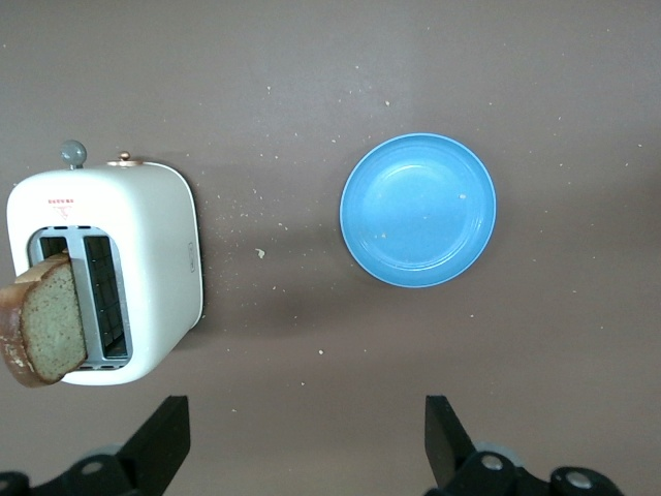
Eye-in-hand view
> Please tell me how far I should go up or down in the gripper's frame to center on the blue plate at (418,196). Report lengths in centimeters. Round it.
10 cm up.
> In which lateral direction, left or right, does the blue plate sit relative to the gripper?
Right.
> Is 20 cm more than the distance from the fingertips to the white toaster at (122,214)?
No.
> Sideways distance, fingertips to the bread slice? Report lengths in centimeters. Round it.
24 cm left.
